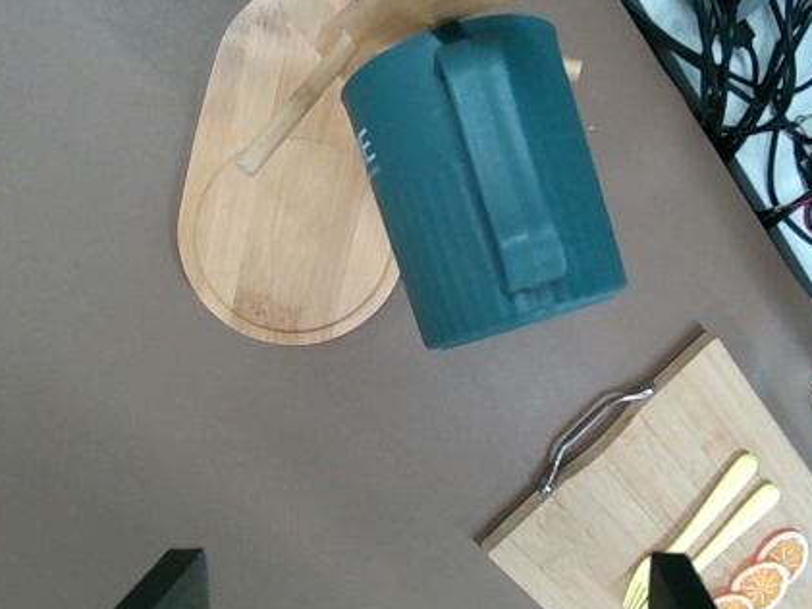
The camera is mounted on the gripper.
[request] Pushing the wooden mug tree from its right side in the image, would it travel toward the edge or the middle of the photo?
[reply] the edge
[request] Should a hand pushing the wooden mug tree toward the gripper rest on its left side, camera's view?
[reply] yes
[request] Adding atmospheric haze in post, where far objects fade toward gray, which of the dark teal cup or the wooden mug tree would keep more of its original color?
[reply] the dark teal cup
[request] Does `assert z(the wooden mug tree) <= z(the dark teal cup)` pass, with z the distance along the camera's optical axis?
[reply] no
